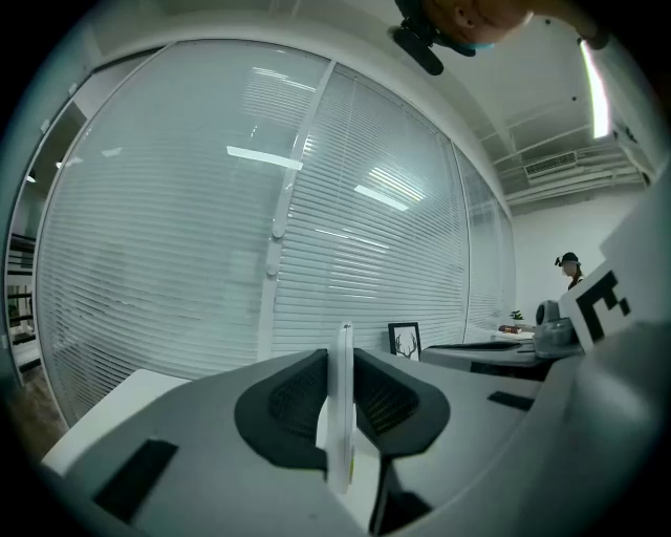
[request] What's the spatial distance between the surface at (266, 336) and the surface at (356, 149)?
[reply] The Euclidean distance from the surface at (266, 336) to the surface at (356, 149) measures 74.7 cm.
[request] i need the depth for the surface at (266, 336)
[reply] The distance between the lens and the surface at (266, 336) is 38.4 cm.
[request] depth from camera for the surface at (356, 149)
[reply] From the viewpoint of this photo, the surface at (356, 149) is 56.0 cm away.
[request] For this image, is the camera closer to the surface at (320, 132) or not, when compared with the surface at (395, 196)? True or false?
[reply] true
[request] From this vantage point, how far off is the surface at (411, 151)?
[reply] The range from the camera to the surface at (411, 151) is 71.1 cm.
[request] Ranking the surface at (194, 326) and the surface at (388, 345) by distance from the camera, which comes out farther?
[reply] Between the surface at (194, 326) and the surface at (388, 345), the object deeper in the scene is the surface at (388, 345).
